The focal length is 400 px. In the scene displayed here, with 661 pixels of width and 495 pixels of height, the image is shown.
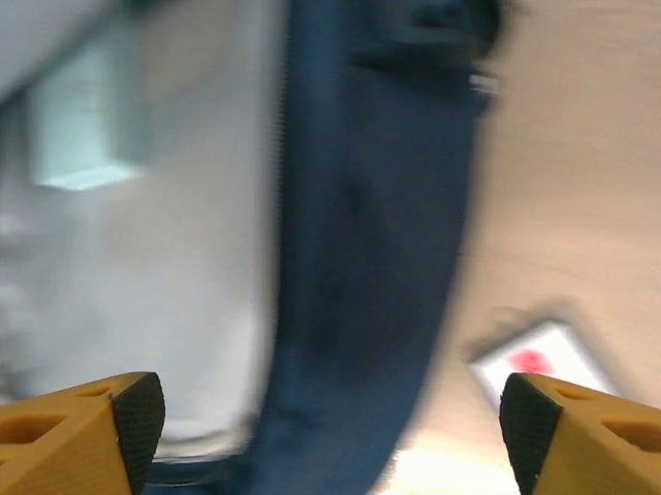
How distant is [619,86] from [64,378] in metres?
0.40

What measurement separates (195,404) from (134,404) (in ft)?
0.64

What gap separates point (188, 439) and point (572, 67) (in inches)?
12.15

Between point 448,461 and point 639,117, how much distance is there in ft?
0.66

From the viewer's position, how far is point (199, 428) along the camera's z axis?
257 millimetres

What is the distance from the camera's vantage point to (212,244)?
25.7cm

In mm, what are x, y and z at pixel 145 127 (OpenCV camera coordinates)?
(-123, -78, 264)

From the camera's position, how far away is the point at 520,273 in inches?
8.18

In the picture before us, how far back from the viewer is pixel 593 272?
7.75 inches

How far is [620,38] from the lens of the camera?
196mm

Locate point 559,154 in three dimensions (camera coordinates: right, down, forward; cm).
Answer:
(11.5, -4.7, 20.4)

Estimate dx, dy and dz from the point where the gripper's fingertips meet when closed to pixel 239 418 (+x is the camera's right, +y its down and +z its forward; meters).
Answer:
(-0.059, 0.071, 0.155)

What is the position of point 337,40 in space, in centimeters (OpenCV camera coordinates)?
(0.2, -9.0, 17.5)

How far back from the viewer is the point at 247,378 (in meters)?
0.25

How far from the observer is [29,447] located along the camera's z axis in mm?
62

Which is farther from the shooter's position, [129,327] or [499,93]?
[129,327]

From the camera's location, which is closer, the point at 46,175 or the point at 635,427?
the point at 635,427

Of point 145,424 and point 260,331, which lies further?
point 260,331

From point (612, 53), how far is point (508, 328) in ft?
0.48

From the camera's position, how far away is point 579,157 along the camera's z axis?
0.20 meters

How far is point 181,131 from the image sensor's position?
0.26 metres

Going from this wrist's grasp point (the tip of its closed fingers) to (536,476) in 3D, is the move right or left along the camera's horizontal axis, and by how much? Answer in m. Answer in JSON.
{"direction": "right", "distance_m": 0.040}

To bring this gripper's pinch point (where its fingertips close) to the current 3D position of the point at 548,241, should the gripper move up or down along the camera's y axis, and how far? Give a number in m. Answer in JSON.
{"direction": "up", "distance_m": 0.038}

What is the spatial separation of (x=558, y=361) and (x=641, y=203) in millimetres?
86

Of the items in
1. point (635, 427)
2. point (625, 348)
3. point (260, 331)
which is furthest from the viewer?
point (260, 331)

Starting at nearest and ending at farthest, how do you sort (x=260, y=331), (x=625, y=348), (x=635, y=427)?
(x=635, y=427) < (x=625, y=348) < (x=260, y=331)

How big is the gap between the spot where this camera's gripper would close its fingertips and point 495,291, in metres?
0.15
